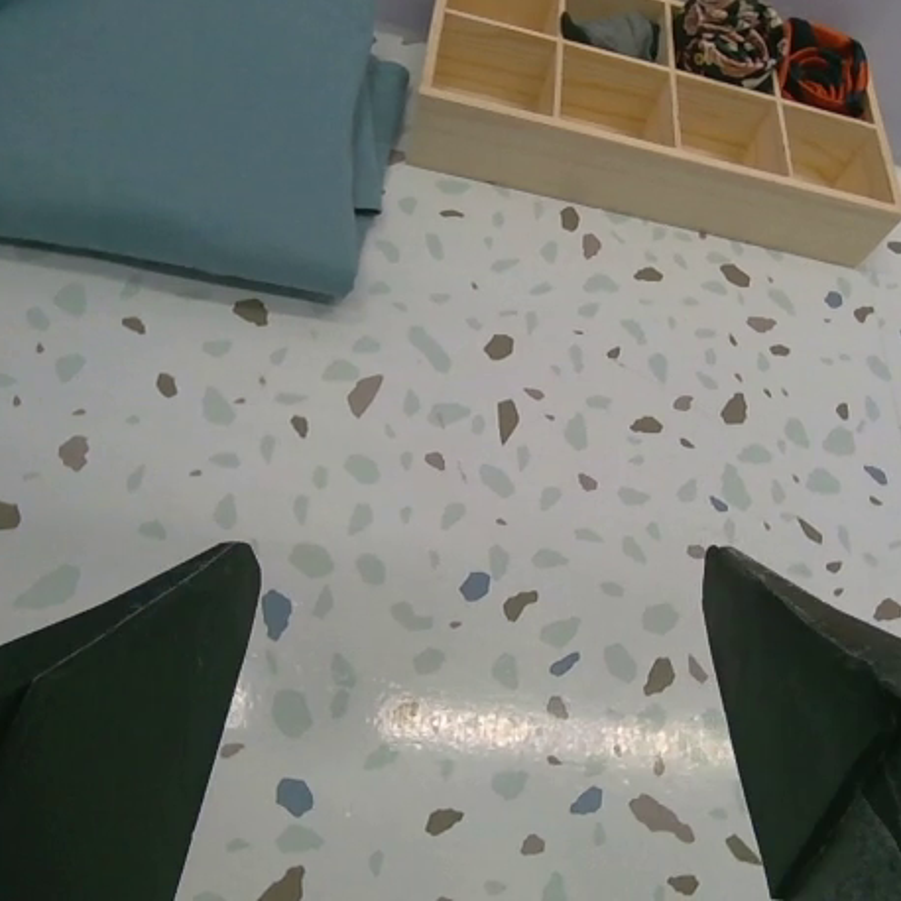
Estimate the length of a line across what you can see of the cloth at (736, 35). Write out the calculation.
Actual span ~ 7.6 cm
Edge pixels: (675, 18), (785, 50)
Span in the image = sqrt((785 - 675)**2 + (50 - 18)**2) = 115 px
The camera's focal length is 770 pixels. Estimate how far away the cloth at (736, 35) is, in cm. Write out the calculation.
Depth = focal length * actual span / span in the image = 770 * 7.6 / 115 = 50.9 cm
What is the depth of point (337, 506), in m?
0.357
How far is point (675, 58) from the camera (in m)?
0.500
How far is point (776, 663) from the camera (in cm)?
10.8
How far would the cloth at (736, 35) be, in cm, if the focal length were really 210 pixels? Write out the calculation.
Depth = focal length * actual span / span in the image = 210 * 7.6 / 115 = 13.9 cm
